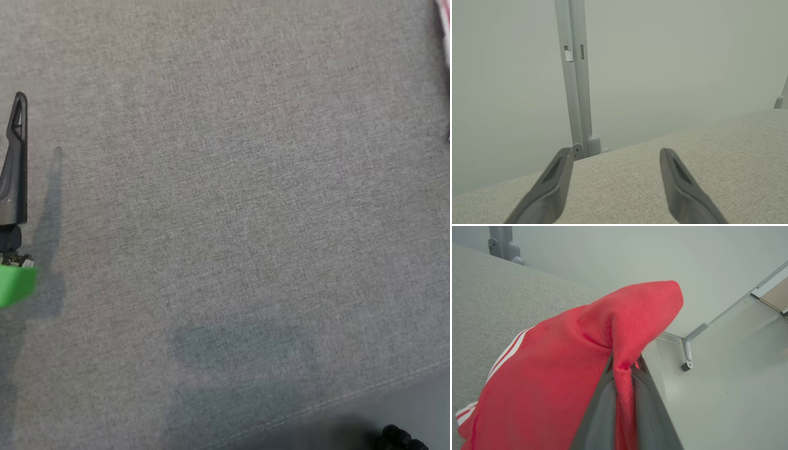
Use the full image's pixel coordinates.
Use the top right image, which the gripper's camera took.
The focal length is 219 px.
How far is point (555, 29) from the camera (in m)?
0.492
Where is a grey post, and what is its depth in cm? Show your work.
Pixel: (574, 69)
Endpoints: (563, 75), (589, 71)
Apparent span = sqrt((589 - 563)^2 + (75 - 71)^2) = 26 px
Actual span: about 6.9 cm
Distance from the camera = focal length * actual span / apparent span = 219 * 6.9 / 26 = 58.1 cm
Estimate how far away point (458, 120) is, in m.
0.478
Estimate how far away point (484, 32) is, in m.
0.434
